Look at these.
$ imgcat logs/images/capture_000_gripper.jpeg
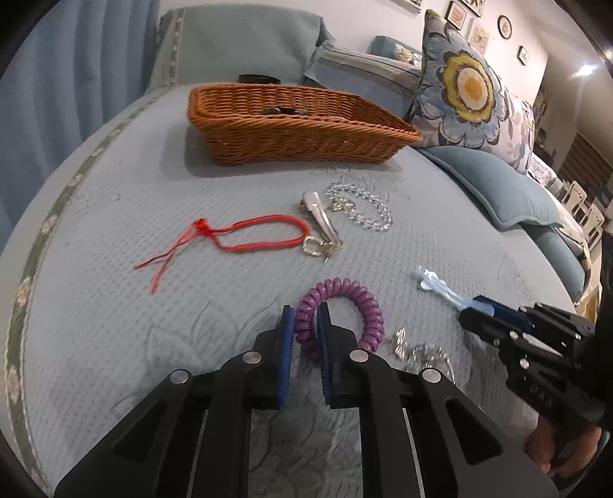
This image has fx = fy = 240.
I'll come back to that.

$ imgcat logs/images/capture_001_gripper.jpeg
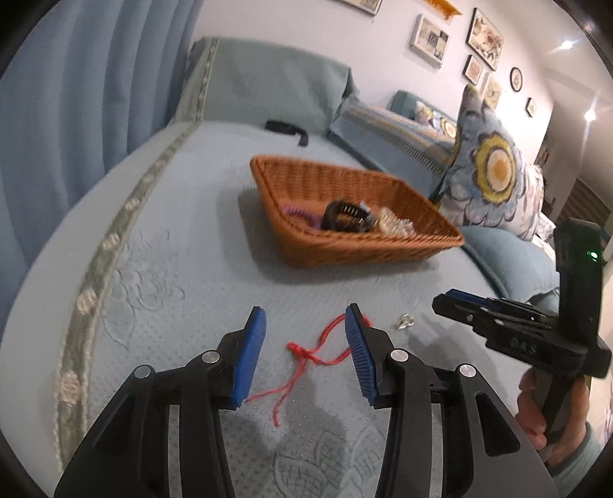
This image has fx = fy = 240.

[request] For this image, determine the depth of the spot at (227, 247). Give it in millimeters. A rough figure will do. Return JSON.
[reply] {"result_mm": 245}
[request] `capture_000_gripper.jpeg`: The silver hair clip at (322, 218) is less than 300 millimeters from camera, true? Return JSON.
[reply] {"result": true}
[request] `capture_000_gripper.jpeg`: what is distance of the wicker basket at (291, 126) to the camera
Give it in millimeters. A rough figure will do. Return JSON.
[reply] {"result_mm": 190}
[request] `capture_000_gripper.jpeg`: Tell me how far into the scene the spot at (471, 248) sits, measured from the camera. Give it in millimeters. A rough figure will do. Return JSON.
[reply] {"result_mm": 223}
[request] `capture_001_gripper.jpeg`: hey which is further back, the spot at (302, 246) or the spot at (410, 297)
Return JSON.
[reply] {"result": "spot at (410, 297)"}
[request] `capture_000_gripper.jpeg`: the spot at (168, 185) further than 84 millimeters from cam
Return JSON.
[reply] {"result": true}
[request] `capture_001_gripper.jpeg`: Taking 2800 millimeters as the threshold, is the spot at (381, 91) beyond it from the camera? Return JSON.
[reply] {"result": false}
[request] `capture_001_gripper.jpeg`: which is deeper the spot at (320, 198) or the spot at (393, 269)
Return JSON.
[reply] {"result": "spot at (320, 198)"}
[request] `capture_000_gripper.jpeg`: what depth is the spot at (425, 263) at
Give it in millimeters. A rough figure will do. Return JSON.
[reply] {"result_mm": 184}
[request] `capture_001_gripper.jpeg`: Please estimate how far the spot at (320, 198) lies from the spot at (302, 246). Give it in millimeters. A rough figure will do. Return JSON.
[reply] {"result_mm": 183}
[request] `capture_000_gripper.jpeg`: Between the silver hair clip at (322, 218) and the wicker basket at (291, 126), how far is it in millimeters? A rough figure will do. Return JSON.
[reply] {"result_mm": 90}
